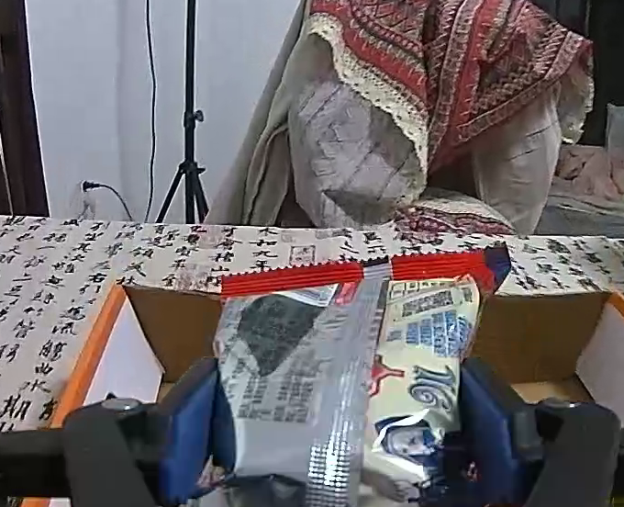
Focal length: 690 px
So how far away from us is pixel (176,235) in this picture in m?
approx. 0.667 m
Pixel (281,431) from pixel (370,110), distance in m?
approx. 1.031 m
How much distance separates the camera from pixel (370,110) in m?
approx. 1.122 m
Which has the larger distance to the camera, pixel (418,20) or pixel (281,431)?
pixel (418,20)
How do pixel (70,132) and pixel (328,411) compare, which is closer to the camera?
pixel (328,411)
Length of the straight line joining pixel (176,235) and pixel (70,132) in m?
approx. 0.971 m
